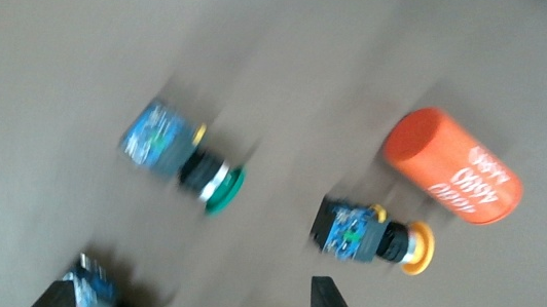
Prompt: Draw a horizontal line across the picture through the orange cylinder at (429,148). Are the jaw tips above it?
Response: No.

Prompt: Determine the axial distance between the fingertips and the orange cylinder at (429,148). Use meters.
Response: Estimated 0.087 m.

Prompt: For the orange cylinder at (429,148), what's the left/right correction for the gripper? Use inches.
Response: My estimate is 5.5 in to the right.

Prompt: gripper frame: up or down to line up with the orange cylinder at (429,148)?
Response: It's up.

